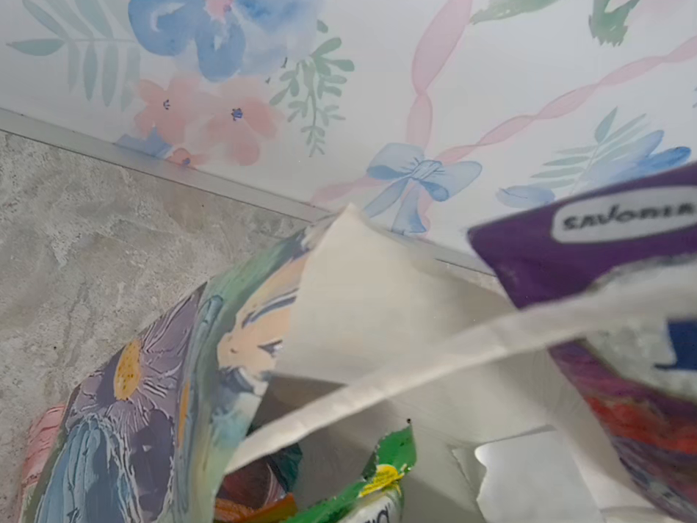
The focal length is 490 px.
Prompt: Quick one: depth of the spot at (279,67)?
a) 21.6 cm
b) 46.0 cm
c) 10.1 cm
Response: b) 46.0 cm

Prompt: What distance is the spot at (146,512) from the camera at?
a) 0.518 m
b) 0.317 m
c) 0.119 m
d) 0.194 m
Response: c) 0.119 m

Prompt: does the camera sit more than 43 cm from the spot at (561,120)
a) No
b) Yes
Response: b) Yes

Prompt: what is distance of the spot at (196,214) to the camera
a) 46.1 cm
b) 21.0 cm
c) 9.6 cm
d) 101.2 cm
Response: a) 46.1 cm

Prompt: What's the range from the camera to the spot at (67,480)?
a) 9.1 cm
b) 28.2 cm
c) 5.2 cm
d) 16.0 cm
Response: d) 16.0 cm

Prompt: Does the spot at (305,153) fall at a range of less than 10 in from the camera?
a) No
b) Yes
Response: a) No

